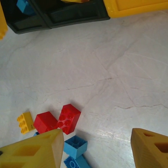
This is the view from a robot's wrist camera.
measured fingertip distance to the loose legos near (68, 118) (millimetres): 168
